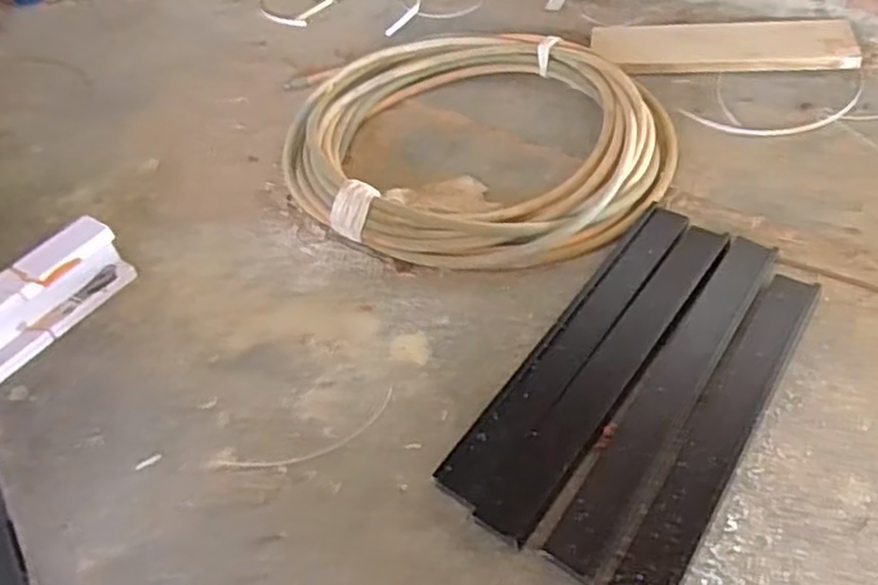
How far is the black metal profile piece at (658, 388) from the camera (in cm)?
68.4
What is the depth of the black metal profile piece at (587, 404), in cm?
70.8
